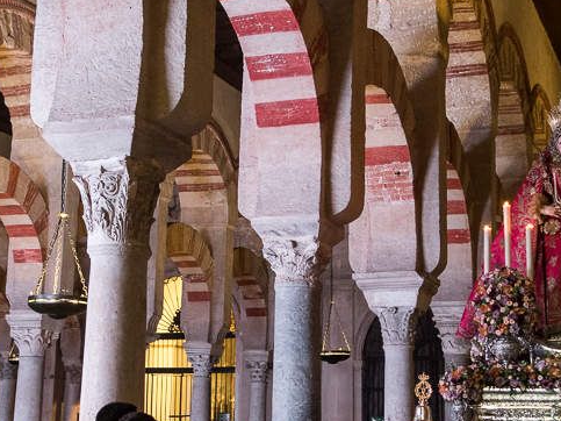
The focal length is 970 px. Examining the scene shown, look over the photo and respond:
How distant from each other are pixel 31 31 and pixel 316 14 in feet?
16.3

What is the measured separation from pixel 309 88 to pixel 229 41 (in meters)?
7.64

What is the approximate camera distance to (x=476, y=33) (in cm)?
1089

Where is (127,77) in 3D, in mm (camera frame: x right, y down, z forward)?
(-711, -617, 4571)

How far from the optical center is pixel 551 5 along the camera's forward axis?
14.3m

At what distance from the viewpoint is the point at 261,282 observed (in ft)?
55.0

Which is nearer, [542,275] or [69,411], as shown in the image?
[542,275]

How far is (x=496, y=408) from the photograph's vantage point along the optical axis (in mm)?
6656

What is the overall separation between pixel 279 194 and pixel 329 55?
1132 mm

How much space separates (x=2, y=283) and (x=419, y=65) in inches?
416

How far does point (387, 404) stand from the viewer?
343 inches

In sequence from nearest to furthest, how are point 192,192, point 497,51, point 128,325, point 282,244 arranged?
point 128,325
point 282,244
point 497,51
point 192,192

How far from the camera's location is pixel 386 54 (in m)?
8.17

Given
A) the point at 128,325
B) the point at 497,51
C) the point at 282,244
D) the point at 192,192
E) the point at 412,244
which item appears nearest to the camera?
the point at 128,325

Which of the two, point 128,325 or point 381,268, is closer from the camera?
point 128,325

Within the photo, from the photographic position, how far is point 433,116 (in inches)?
361

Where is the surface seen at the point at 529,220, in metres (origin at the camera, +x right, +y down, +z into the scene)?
(1.93, 0.08, 7.44)

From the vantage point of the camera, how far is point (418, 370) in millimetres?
16225

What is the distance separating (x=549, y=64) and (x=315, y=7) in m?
9.90

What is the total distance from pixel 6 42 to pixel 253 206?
478 cm

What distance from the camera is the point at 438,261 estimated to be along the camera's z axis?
8.89 metres

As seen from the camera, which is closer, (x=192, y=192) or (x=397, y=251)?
(x=397, y=251)

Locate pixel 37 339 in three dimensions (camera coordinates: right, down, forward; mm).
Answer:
(-2868, 1521, 11593)
